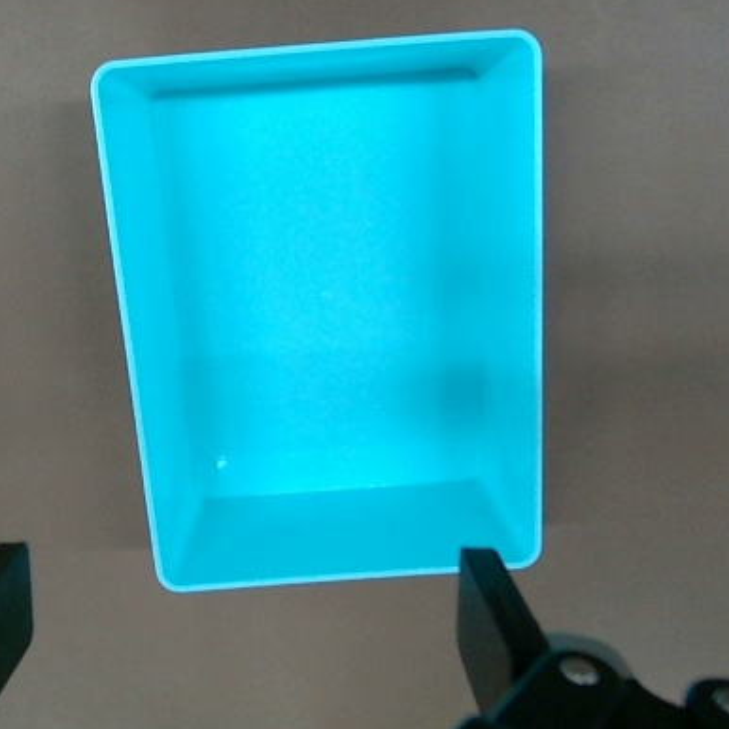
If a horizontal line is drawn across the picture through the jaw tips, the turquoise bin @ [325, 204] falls above it.
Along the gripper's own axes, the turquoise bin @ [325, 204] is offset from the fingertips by 29 mm to the right, 83 mm up and 288 mm forward.
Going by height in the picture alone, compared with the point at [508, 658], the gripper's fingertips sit higher.
